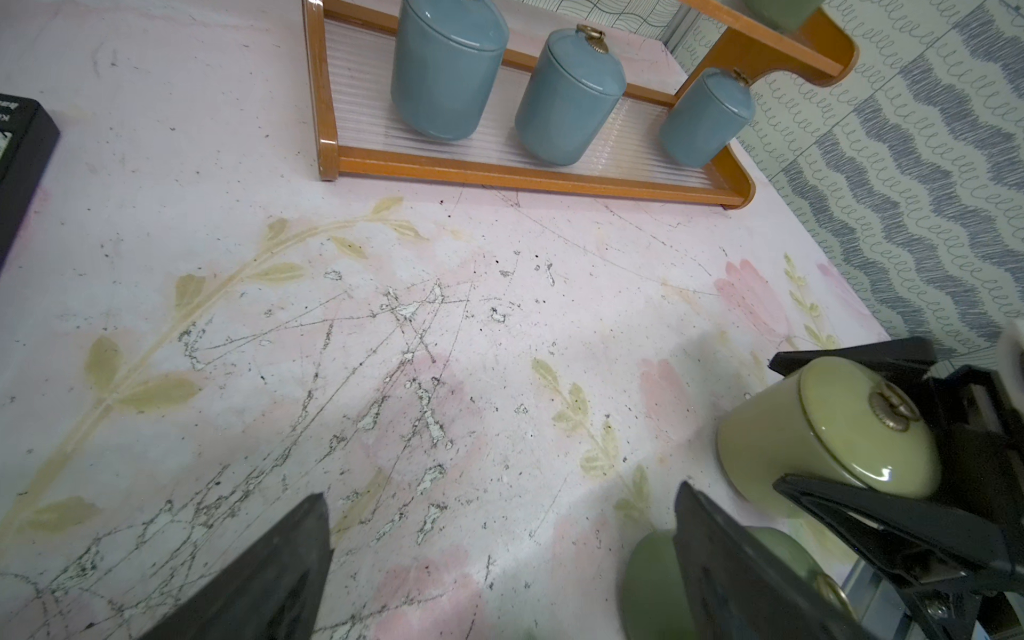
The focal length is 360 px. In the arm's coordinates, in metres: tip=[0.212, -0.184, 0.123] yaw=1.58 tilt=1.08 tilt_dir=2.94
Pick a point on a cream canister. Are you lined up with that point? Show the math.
Cream canister: pixel (821, 437)
Going straight down, the gripper lands at: (423, 536)
Gap right in the image ≈ 0.202 m
Gap up in the image ≈ 0.043 m
Image right, in the arm's axes = (cos(yaw), sin(yaw)) = (cos(1.58), sin(1.58)) = (-0.009, 1.000)
Image up, in the arm's axes = (-sin(yaw), cos(yaw)) = (-1.000, -0.009)
Move = gap right × image right + gap up × image up = 0.202 × (-0.009, 1.000) + 0.043 × (-1.000, -0.009) = (-0.045, 0.202) m
New position = tip + move = (0.212, -0.184) + (-0.045, 0.202) = (0.167, 0.018) m
Length of the move = √((-0.045)² + 0.202²) = 0.207 m
Lined up (within 0.02 m)? 0.207 ≥ 0.02, so no
